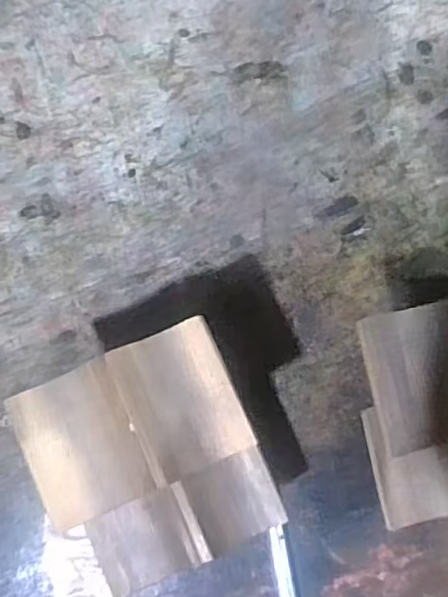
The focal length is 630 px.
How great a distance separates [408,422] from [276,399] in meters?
0.122

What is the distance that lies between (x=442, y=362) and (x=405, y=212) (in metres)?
0.159

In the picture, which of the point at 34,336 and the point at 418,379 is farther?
the point at 34,336

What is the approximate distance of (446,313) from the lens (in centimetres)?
32.5

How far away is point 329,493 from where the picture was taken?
1.380 ft

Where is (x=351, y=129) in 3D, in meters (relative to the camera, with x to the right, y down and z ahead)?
(0.094, -0.125, 0.461)

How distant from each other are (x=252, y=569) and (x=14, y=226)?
0.289 meters

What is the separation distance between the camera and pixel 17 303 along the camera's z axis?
0.446 m

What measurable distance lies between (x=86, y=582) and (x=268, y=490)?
13.0 cm

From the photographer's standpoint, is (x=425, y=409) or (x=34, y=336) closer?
(x=425, y=409)

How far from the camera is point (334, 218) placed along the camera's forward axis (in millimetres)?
451

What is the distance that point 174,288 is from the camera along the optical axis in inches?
17.51

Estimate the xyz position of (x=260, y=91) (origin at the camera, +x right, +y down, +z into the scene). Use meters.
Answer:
(0.028, -0.153, 0.467)

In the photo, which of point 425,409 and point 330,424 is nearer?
point 425,409

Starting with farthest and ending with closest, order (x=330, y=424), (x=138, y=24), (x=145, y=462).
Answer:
(x=138, y=24), (x=330, y=424), (x=145, y=462)

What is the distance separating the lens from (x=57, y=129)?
470mm

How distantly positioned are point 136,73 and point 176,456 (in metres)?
0.295

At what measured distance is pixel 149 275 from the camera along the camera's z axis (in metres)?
0.446

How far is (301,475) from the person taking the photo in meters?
0.423

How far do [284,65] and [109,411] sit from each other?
11.56 inches

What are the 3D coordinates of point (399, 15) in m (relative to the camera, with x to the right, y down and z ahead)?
(0.133, -0.214, 0.472)

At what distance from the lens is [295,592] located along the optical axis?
40.3cm

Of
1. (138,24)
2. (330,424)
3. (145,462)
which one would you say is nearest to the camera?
(145,462)
